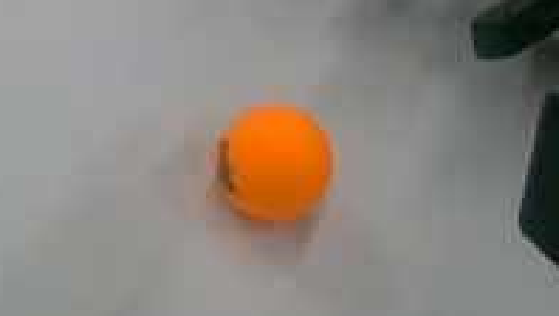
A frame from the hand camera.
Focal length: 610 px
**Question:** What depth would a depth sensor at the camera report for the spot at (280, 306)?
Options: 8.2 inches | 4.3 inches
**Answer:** 8.2 inches

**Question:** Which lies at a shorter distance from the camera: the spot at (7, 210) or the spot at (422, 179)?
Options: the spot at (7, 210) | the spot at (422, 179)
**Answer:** the spot at (7, 210)

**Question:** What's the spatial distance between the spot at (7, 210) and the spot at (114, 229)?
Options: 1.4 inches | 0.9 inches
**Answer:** 1.4 inches

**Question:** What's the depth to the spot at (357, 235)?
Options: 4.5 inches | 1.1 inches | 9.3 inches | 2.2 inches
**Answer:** 9.3 inches

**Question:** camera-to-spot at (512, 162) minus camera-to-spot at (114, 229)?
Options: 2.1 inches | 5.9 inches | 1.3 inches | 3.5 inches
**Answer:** 3.5 inches

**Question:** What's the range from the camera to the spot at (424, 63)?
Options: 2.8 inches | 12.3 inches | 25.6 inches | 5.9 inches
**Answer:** 12.3 inches

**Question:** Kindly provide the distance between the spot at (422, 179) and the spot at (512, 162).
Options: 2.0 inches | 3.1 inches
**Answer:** 2.0 inches

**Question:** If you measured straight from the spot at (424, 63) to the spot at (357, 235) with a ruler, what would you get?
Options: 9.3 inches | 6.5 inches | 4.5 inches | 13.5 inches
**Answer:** 4.5 inches

